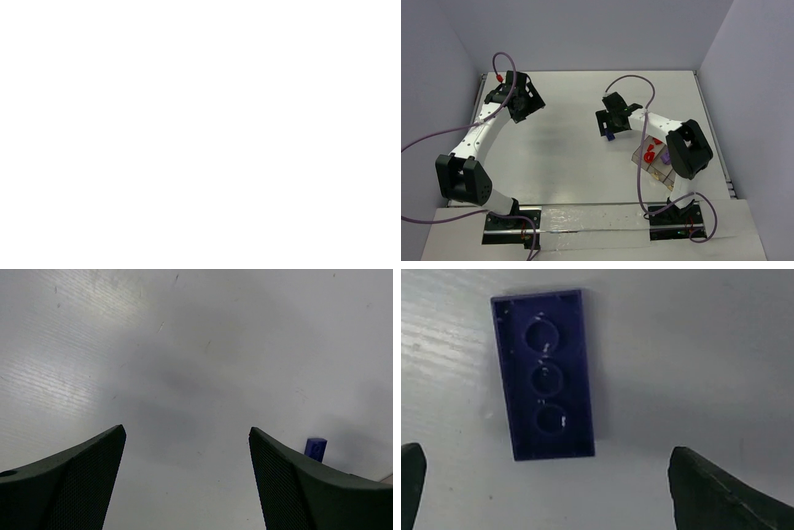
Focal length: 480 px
approach-axis distance from the jaw tips to the dark blue-violet lego @ x=546, y=375: 4.1cm
